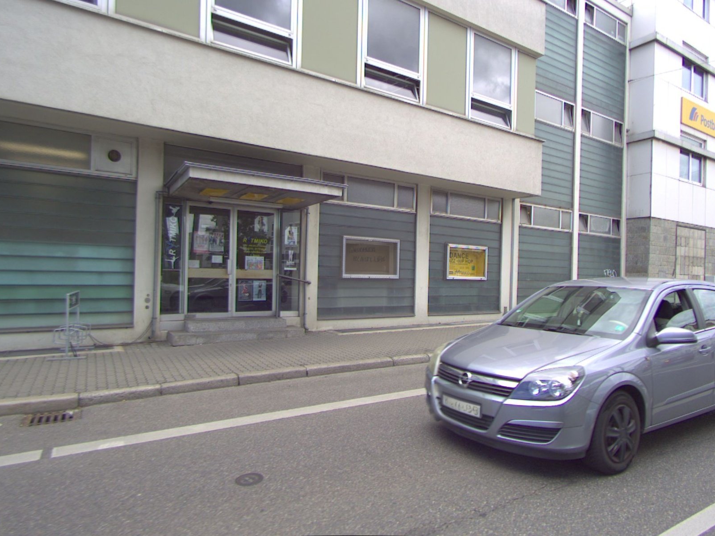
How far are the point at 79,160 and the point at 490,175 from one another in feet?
31.4

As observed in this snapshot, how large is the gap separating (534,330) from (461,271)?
9059 millimetres

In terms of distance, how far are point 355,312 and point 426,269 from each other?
2561 millimetres

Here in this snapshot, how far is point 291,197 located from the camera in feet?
28.1

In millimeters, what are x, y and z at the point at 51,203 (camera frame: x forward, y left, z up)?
(7543, 5255, 1055)

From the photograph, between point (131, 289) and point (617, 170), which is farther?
point (617, 170)

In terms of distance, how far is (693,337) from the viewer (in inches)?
153

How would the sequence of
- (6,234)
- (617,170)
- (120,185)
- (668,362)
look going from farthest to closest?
(617,170), (120,185), (6,234), (668,362)

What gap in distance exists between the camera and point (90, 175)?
7.87m

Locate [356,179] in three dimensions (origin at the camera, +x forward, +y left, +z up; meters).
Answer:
(11.39, 0.02, 2.20)

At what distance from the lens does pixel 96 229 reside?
7.91 m

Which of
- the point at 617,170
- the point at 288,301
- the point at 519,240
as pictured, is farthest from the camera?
the point at 617,170

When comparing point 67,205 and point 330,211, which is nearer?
point 67,205

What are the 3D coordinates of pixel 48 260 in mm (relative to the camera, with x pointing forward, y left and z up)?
(7563, 5316, 118)

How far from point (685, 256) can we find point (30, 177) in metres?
22.2

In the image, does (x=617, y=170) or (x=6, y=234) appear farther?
(x=617, y=170)

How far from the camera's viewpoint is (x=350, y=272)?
35.2 ft

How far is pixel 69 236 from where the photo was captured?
25.3ft

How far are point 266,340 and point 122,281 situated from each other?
2858 mm

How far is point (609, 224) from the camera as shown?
1730 centimetres

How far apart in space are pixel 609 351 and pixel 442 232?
29.3ft

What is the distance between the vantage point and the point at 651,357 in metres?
3.67

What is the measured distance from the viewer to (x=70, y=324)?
23.8ft
